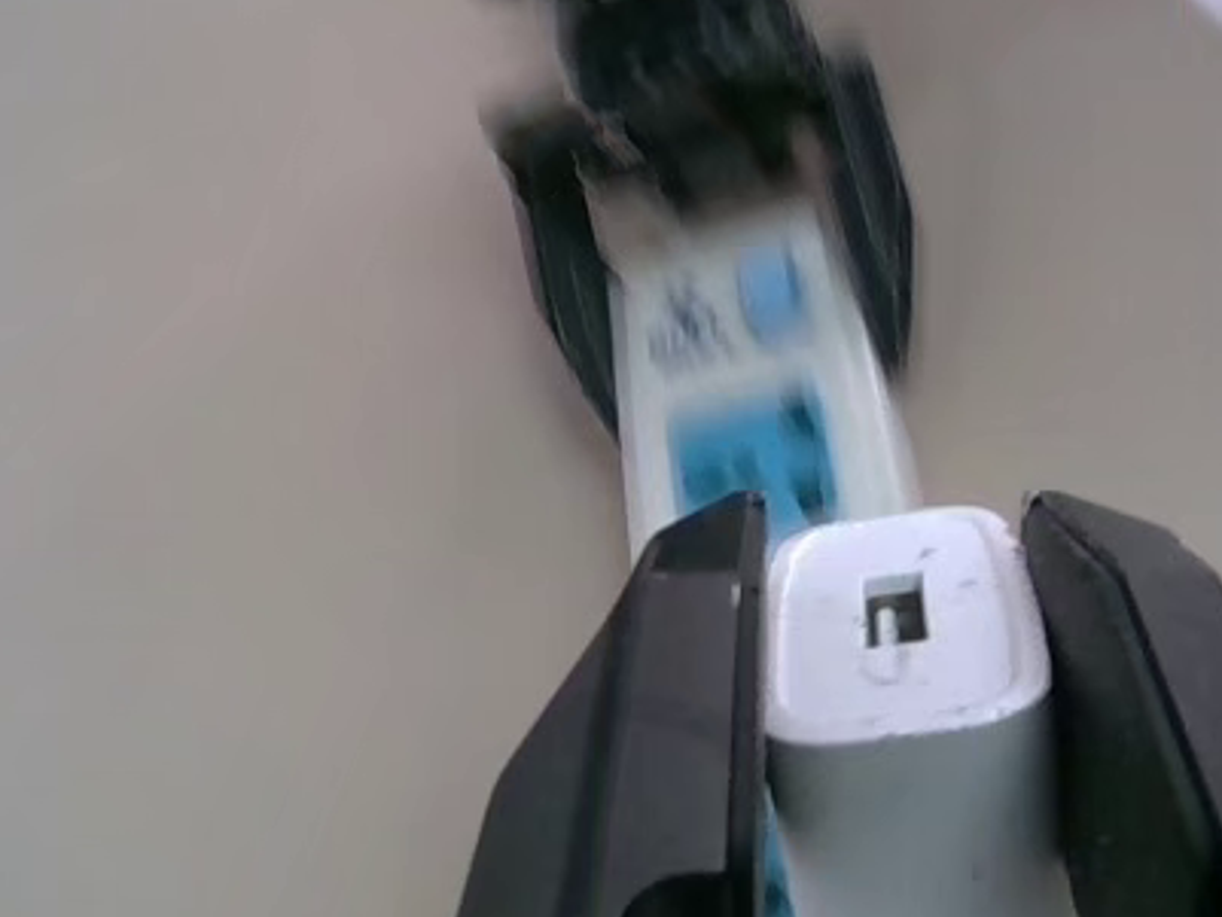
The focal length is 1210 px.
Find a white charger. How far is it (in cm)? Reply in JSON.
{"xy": [909, 729], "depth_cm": 8.1}
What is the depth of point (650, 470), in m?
0.269
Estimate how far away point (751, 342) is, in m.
0.276
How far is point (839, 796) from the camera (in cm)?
8.4
